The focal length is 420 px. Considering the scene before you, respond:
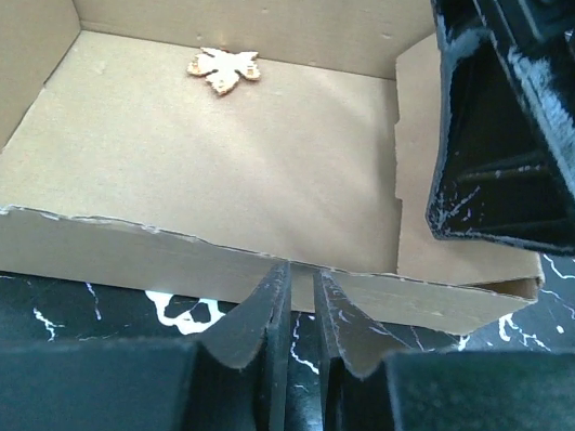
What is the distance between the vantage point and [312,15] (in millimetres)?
265

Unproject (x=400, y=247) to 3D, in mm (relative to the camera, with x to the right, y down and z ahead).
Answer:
(55, 16, 203)

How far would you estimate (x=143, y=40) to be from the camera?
0.294 metres

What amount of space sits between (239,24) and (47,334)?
0.687ft

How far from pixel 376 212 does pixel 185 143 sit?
117mm

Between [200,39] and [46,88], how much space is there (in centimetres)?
10.1

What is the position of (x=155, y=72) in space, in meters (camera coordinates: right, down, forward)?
(-0.085, -0.093, 0.278)

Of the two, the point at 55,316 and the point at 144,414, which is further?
the point at 55,316

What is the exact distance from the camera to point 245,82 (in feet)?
0.927

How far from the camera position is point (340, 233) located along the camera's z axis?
0.226 metres

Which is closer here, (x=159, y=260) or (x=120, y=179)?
(x=159, y=260)

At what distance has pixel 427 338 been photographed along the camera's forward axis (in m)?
0.197

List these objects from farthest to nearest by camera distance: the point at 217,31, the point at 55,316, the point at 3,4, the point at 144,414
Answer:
the point at 217,31, the point at 3,4, the point at 55,316, the point at 144,414

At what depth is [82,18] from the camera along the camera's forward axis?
286mm

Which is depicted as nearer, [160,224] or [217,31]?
[160,224]

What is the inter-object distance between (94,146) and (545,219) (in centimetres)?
22.5

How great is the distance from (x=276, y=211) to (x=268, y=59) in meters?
0.126

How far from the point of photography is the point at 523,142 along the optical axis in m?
0.116

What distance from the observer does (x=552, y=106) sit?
94mm

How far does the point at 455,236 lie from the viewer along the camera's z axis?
0.527 ft

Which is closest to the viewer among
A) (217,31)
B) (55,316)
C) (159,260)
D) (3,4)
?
(159,260)

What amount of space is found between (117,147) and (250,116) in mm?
80

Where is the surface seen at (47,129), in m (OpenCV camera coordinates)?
(-0.136, -0.049, 0.246)
